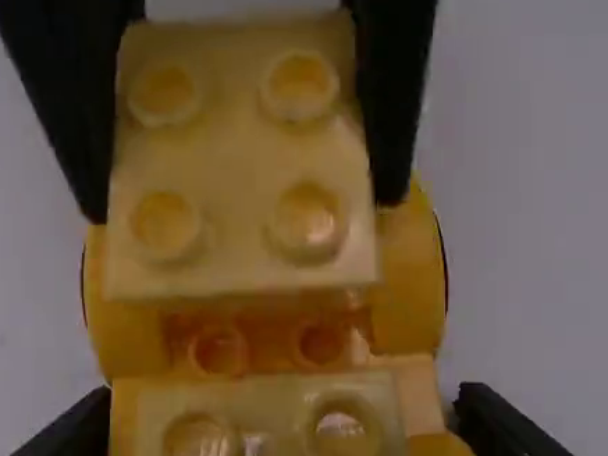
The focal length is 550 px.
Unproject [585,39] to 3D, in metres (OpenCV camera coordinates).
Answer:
(0.078, -0.052, 0.151)

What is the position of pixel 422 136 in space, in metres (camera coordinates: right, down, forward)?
(0.029, -0.023, 0.135)

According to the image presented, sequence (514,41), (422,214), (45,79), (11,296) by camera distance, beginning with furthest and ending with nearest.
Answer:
(514,41)
(11,296)
(422,214)
(45,79)

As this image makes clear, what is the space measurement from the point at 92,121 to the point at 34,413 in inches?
2.68

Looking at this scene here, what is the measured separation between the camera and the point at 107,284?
63 millimetres

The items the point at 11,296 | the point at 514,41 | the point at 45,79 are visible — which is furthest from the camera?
the point at 514,41

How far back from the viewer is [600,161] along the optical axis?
13.2cm

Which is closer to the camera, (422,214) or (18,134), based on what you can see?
(422,214)

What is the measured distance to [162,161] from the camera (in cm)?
6.7

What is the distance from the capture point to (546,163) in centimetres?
13.2

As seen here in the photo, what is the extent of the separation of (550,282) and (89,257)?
3.65 inches

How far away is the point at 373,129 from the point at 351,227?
1.3 cm

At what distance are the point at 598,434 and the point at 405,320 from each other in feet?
0.177

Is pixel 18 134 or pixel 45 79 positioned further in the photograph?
pixel 18 134

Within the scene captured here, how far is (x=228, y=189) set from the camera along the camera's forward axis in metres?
0.065

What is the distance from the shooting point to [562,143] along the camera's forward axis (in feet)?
0.441

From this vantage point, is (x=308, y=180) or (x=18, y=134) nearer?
(x=308, y=180)

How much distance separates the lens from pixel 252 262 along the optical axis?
63mm

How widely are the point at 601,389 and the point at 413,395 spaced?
2.03 inches

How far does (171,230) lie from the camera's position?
2.50 inches

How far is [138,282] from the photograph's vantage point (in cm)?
6.3

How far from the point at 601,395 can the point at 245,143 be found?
0.087 m

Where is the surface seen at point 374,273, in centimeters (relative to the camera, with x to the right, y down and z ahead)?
(0.8, 0.5, 6.3)
